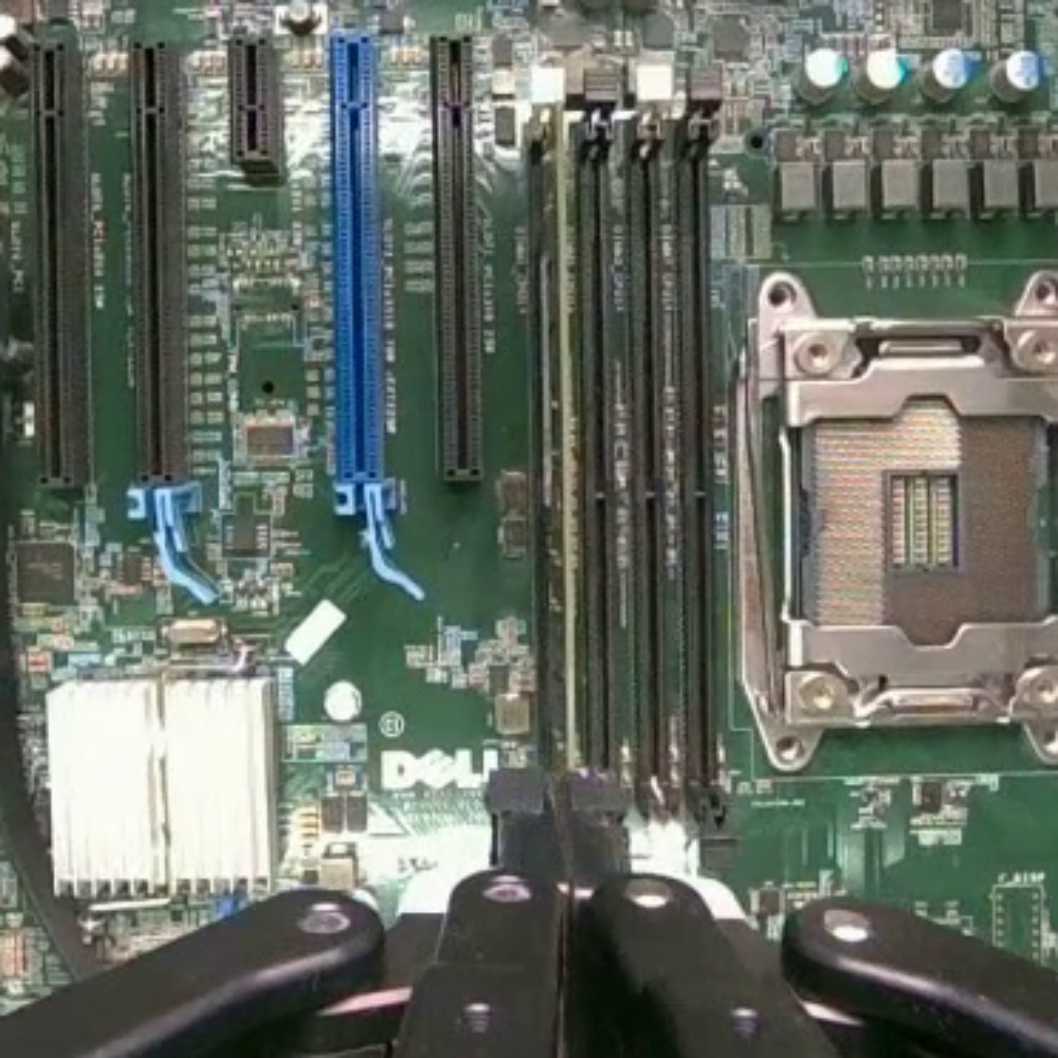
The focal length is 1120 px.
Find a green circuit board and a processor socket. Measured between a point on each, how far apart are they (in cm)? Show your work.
Green circuit board: at (1019, 851), depth ≈ 23.6 cm
Processor socket: at (920, 467), depth ≈ 23.2 cm
Gap in the image plane ≈ 8.5 cm
Depth gap = 23.6 - 23.2 = 0.4 cm
Straight-line distance = √(gap in the image plane² + depth gap²) = √(8.5² + 0.4²) = 8.5 cm
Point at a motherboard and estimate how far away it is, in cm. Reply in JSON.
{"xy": [564, 246], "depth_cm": 23.1}
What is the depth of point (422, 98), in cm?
23.5
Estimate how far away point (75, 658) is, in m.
0.236
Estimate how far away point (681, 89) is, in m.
0.234
